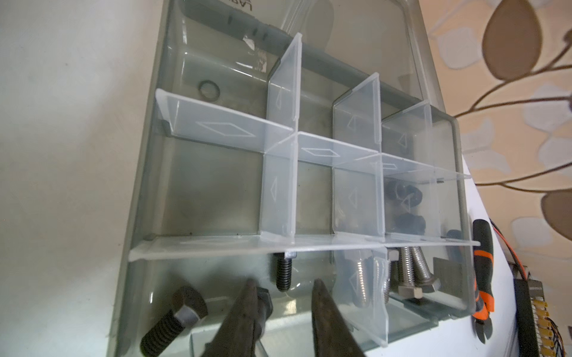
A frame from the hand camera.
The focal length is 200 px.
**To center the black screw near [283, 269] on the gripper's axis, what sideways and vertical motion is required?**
Left: 0.001 m, then down: 0.040 m.

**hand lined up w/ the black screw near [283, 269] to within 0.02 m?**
No.

